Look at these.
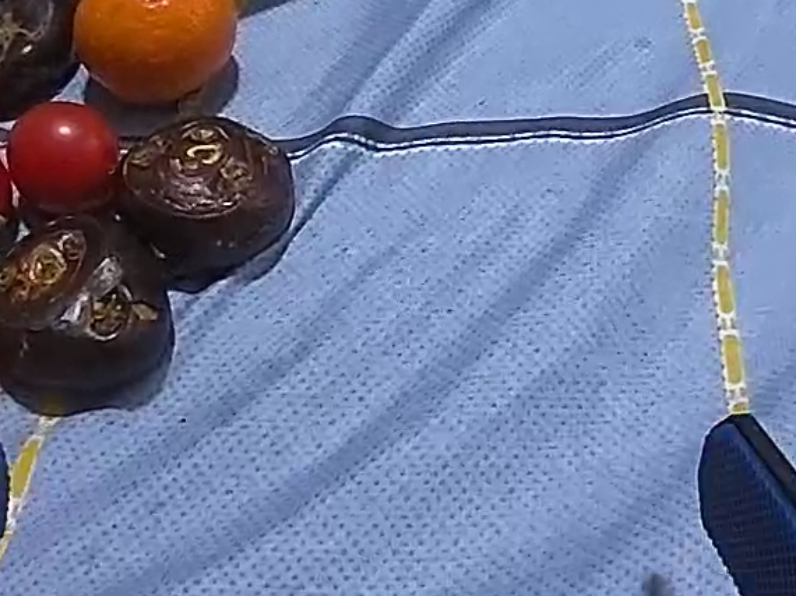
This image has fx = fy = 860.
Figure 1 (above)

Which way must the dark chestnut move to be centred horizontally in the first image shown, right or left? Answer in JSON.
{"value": "right"}

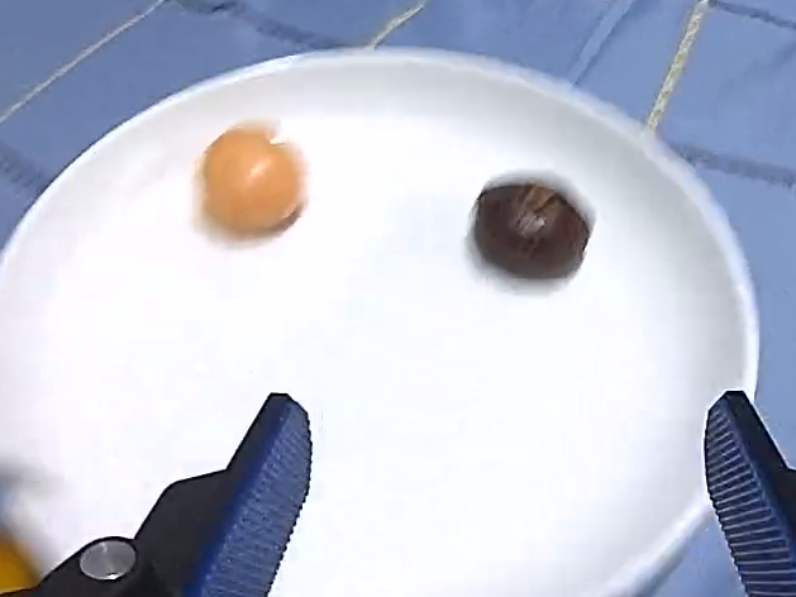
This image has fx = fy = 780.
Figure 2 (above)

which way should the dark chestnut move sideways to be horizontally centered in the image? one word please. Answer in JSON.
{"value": "left"}

